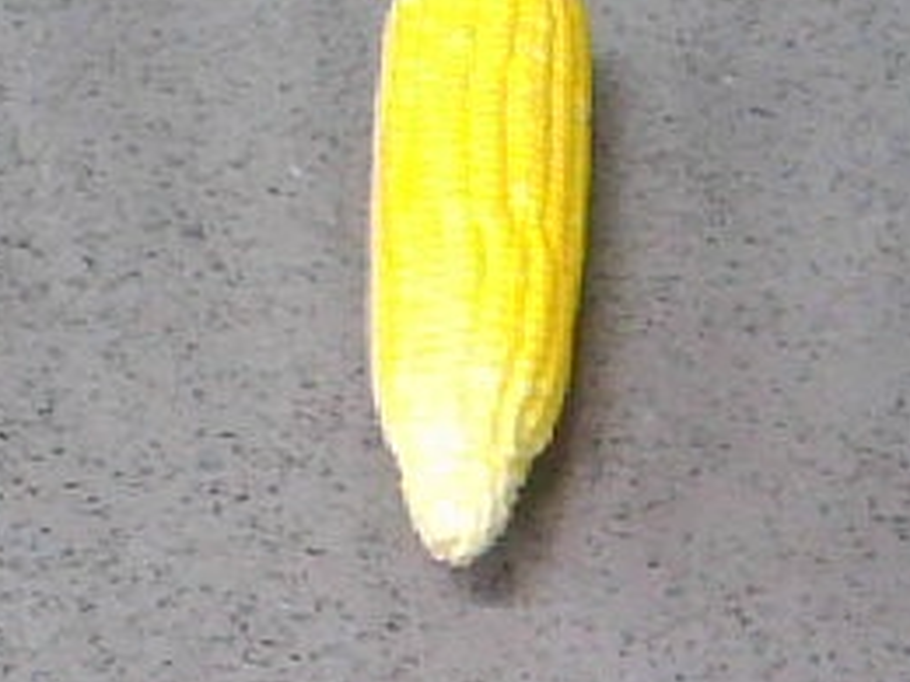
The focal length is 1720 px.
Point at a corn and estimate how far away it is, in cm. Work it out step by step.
Pixel: (484, 54)
Opposite edges: (374, 248), (584, 255)
Size in pixels = √((584 − 374)² + (255 − 248)²) = 210 px
Real size ≈ 4.5 cm
Distance from the camera = focal length × real size / size in pixels = 1720 × 4.5 / 210 = 36.9 cm
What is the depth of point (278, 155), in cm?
44.6
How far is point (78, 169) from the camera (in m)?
0.441
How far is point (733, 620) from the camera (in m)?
0.347
